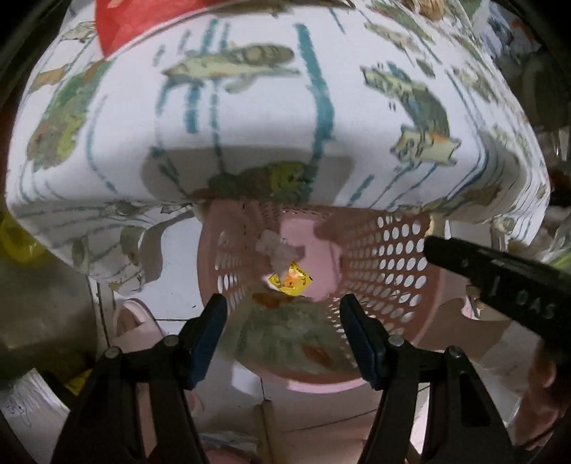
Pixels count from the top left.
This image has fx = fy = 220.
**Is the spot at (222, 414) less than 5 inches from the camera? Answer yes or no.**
no

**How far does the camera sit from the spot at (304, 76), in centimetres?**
6 centimetres

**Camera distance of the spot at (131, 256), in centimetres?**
25 centimetres

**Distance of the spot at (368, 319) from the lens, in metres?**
0.09 metres

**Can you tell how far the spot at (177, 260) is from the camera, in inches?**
15 inches

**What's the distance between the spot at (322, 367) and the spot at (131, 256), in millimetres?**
276 millimetres

